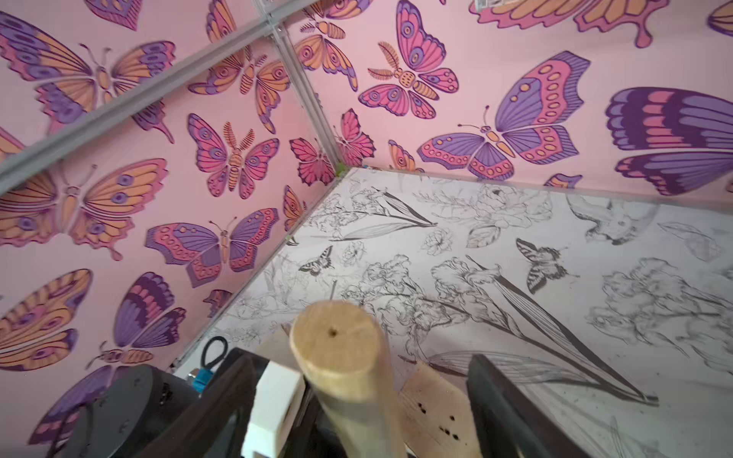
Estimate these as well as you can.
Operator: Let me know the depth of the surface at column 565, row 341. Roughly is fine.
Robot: Roughly 324 mm.
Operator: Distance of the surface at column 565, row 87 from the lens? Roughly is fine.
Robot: Roughly 394 mm.
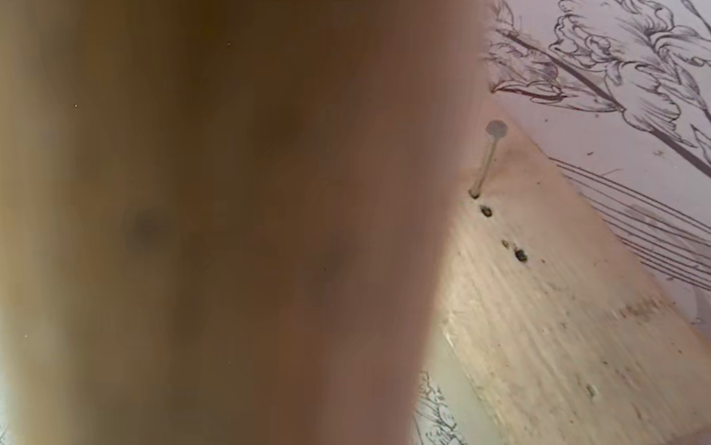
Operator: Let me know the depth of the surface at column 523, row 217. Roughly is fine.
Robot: Roughly 251 mm.
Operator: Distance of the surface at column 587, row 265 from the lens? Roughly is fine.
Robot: Roughly 242 mm.
